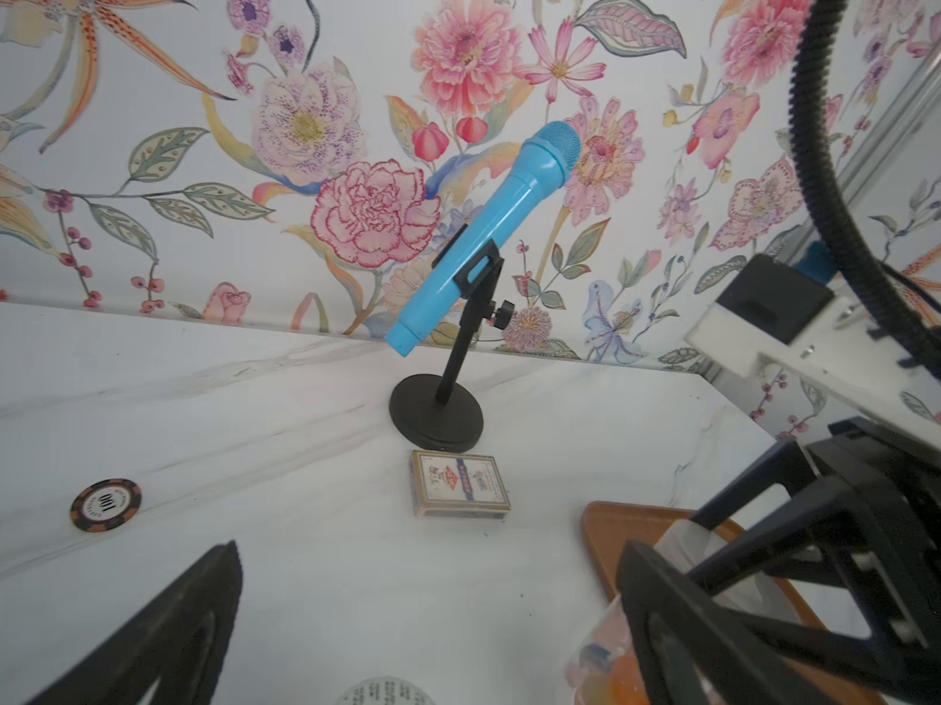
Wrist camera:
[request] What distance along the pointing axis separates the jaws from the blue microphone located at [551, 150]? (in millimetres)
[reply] Something like 299 millimetres.
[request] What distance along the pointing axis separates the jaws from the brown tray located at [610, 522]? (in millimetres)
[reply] Something like 223 millimetres.
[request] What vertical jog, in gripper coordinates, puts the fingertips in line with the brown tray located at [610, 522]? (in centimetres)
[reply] In gripper coordinates, the vertical correction needed to align with the brown tray located at [610, 522] is 24.9 centimetres down.
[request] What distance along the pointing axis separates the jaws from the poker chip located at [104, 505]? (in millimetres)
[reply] Something like 142 millimetres.
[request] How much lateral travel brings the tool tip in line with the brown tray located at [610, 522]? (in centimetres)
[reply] Something like 18.5 centimetres to the right.
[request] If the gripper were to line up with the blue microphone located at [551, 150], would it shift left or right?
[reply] Right for the blue microphone located at [551, 150].
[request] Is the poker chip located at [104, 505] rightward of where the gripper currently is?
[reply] no
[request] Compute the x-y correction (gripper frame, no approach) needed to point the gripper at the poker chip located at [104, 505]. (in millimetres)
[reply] Go 234 millimetres to the left and 137 millimetres down.
